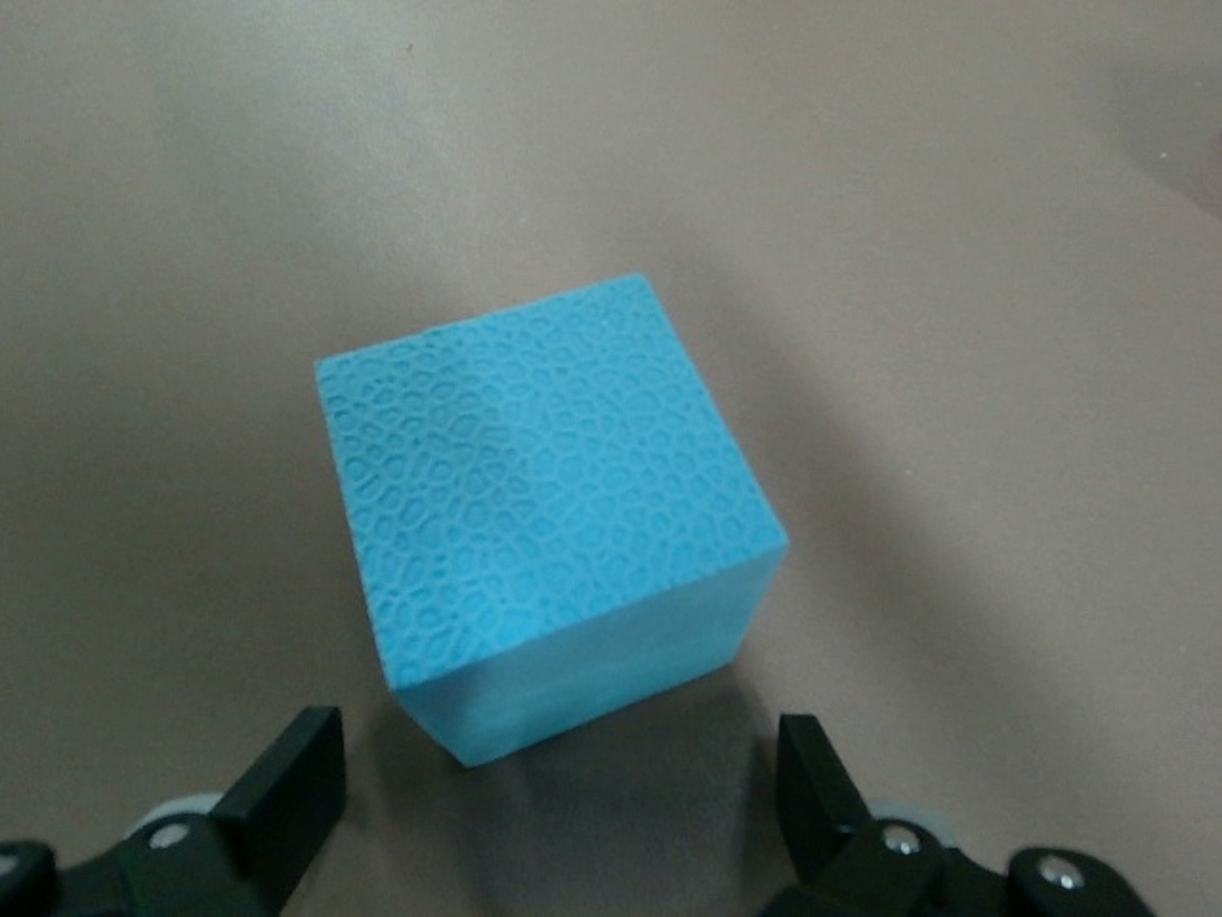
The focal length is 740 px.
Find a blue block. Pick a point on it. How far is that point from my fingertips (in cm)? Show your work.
Where the fingertips would meet: at (567, 730), depth ~ 16.4 cm
Blue block: at (569, 535), depth ~ 10.9 cm
Forward = object depth - fingertip depth = 10.9 - 16.4 = -5.5 cm
Right of the fingertips ~ 0.4 cm
Down from the fingertips ~ -4.9 cm
Straight-line distance = sqrt(forward**2 + right**2 + down**2) = sqrt((-5.5)**2 + 0.4**2 + (-4.9)**2) = 7.4 cm
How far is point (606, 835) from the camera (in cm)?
14.5
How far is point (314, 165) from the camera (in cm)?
24.0
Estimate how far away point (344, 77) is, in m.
0.264
